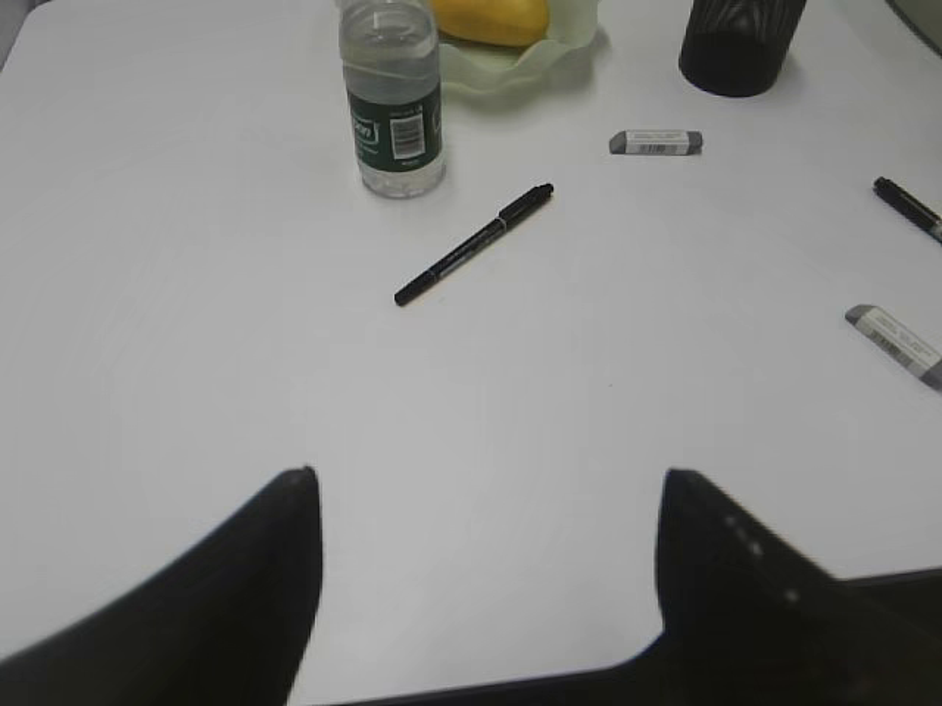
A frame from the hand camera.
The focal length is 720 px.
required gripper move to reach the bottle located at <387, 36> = Left 5.3 centimetres / up 8.2 centimetres / forward 34.8 centimetres
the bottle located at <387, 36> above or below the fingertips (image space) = Above
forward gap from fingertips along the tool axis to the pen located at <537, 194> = 38.9 centimetres
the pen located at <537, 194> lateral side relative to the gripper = Right
